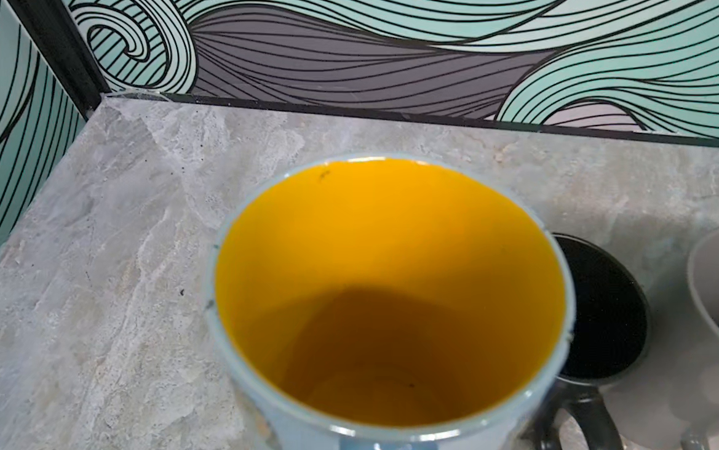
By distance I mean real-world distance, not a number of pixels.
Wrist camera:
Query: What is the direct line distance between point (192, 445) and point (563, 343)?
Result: 253 millimeters
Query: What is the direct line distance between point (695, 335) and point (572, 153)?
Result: 261 millimeters
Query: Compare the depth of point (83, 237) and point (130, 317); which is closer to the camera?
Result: point (130, 317)
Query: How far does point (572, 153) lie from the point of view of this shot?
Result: 405 millimeters
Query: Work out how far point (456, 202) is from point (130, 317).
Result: 292 millimeters
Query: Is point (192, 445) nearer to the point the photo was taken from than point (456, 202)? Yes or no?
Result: no
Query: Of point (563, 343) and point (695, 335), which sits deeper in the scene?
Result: point (695, 335)
